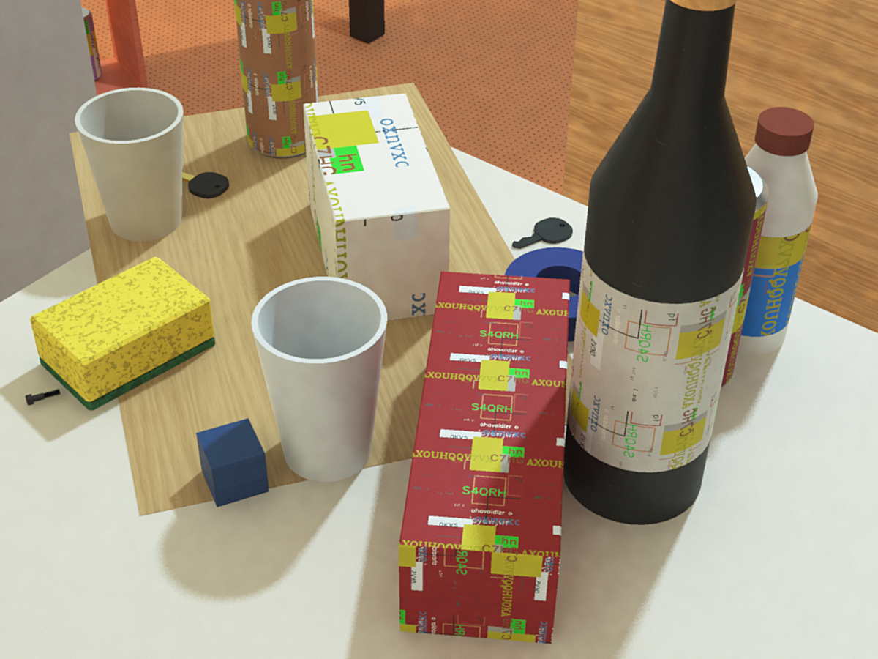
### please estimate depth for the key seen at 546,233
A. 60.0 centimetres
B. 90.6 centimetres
B. 90.6 centimetres

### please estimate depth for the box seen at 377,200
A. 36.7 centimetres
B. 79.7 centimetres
B. 79.7 centimetres

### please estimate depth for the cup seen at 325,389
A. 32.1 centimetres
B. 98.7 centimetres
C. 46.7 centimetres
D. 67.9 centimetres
D. 67.9 centimetres

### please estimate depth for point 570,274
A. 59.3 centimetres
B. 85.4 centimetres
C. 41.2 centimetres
B. 85.4 centimetres

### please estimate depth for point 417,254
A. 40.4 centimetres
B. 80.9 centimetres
B. 80.9 centimetres

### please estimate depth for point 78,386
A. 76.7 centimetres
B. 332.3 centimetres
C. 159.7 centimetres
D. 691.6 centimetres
A. 76.7 centimetres

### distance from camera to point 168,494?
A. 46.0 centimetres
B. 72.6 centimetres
B. 72.6 centimetres

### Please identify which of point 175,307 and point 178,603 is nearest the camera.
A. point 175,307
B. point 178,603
B. point 178,603

